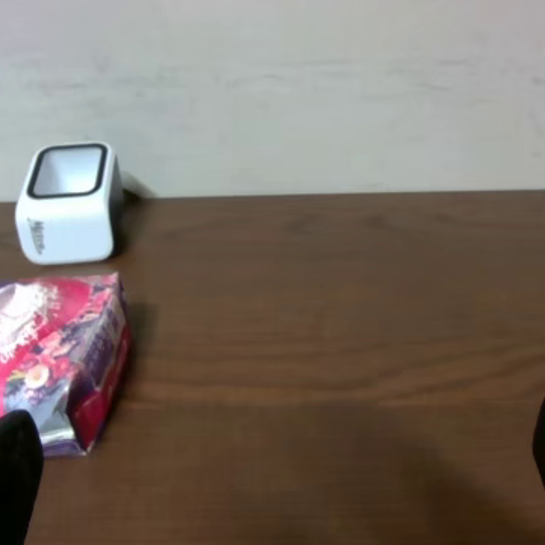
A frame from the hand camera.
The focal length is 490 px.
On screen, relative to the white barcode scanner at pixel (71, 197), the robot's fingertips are lower.
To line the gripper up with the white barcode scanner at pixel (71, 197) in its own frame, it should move 19.7 cm left and 5.8 cm down.
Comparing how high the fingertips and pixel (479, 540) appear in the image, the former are higher.
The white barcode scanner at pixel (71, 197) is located 42.9 cm from the end effector's fingertips.
